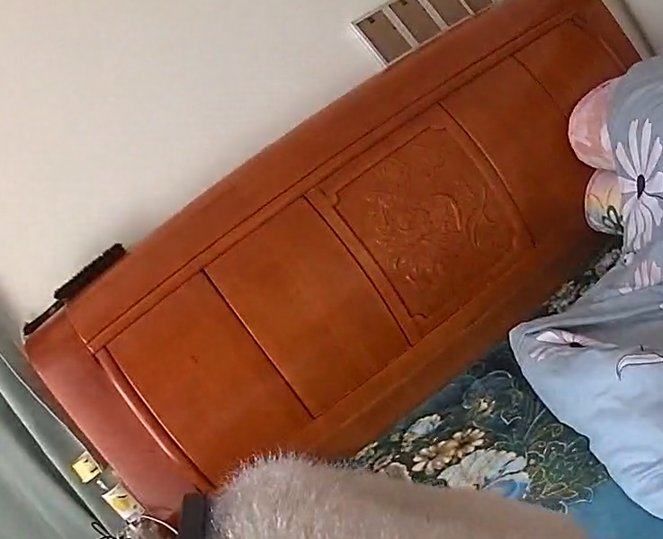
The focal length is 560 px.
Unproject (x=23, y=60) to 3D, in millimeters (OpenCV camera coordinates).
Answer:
(-703, -541, 1119)

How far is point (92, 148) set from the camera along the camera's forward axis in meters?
1.160

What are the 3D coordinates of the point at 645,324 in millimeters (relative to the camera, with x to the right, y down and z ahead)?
(472, 58, 726)

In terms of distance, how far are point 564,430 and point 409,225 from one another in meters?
0.522

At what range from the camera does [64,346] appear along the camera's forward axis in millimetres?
1047

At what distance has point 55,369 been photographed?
1.038 meters

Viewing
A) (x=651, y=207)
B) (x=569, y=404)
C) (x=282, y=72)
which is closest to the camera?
(x=569, y=404)

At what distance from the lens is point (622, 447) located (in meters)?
0.618

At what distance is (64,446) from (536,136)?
1318mm

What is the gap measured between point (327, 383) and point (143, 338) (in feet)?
1.275

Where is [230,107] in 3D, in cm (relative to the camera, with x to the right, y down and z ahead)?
(-21.7, -37.8, 122.2)

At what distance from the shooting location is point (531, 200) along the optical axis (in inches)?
47.13

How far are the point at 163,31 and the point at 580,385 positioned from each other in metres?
1.133

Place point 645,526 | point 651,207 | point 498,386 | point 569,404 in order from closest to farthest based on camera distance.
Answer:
point 645,526 → point 569,404 → point 651,207 → point 498,386

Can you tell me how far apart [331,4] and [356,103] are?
1.031 feet

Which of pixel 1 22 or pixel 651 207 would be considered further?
pixel 1 22

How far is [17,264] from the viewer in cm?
112.7

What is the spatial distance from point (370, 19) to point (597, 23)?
62.9 centimetres

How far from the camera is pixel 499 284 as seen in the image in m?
1.190

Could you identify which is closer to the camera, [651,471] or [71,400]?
[651,471]

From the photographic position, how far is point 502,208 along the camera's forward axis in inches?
46.66

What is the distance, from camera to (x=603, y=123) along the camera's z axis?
1044 mm

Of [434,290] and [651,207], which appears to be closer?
[651,207]
